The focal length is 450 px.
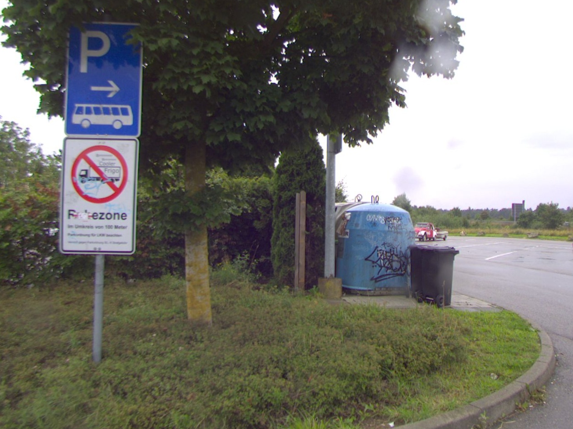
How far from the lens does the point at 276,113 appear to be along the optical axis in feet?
13.8

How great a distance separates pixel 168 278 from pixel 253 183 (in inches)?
104

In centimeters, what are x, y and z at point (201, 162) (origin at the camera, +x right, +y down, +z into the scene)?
(-87, -52, 473)

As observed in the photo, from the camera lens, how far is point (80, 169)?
3.67 meters

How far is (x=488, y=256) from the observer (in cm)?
1920

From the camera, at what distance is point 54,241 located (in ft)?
11.4

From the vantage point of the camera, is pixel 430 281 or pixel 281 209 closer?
pixel 430 281

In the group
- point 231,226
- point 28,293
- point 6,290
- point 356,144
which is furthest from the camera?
point 231,226

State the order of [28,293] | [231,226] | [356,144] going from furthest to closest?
[231,226] → [28,293] → [356,144]

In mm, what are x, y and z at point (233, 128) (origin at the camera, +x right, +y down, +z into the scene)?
(-460, -731, 4024)

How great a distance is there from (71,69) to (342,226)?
5.54 m

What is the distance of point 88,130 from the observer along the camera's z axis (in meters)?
3.68

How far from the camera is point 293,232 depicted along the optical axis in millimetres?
8221

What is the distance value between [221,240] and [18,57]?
20.6ft

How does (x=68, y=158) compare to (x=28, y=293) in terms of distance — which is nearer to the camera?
(x=68, y=158)

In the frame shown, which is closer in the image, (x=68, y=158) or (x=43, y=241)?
(x=43, y=241)

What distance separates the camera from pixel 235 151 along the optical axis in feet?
14.4

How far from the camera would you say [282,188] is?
27.5ft

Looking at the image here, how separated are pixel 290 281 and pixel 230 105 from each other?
15.8 ft

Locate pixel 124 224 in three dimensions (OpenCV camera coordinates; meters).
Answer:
(-1.27, 0.07, 3.65)

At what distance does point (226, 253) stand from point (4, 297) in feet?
13.3

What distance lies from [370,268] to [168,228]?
449 cm

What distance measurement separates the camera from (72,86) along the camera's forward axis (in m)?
3.69
